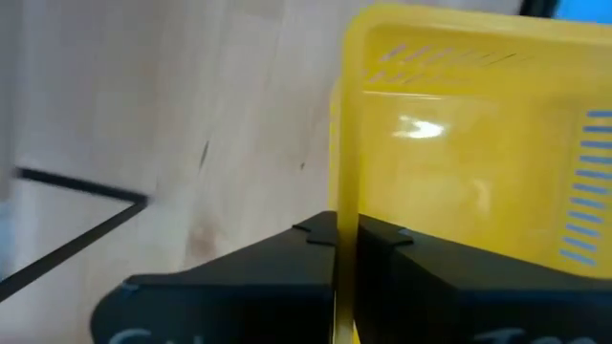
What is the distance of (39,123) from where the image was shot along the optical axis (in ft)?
0.880

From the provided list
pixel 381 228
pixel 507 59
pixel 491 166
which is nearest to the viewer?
pixel 381 228

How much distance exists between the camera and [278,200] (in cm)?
29.5

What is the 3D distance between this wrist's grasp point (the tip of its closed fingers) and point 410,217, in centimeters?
7.0

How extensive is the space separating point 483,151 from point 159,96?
0.822 ft

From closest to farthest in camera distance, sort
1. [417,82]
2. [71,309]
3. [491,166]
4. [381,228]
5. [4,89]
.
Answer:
1. [381,228]
2. [417,82]
3. [491,166]
4. [4,89]
5. [71,309]

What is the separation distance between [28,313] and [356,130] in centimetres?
40.4

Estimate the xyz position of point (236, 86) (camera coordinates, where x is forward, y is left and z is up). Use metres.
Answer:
(0.268, 0.062, 0.077)

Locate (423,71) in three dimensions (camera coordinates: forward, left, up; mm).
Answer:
(125, -46, 42)

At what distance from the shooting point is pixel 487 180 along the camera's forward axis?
164mm

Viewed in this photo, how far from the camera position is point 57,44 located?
0.253m

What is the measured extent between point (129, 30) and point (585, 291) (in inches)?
12.27

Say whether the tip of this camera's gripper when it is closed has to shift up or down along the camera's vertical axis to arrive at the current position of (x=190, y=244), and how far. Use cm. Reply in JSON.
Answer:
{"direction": "down", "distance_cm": 4.8}

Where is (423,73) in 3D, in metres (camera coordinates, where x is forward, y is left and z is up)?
(0.128, -0.047, 0.042)

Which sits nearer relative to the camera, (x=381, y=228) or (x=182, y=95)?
(x=381, y=228)

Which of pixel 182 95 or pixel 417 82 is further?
pixel 182 95

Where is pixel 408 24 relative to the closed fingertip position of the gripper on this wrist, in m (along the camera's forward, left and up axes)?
(-0.026, -0.017, 0.060)

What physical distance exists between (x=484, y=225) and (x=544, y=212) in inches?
1.25

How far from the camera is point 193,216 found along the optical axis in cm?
29.5

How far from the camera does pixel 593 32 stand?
0.304 feet

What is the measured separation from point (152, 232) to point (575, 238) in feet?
1.052

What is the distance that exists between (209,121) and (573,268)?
269 mm

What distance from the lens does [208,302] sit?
0.113 feet

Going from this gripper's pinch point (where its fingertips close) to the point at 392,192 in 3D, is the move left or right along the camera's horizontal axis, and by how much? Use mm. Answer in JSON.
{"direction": "right", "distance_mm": 34}

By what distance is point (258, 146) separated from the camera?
0.282 metres

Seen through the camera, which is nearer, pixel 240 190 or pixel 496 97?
pixel 496 97

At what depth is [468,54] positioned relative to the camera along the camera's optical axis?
106 mm
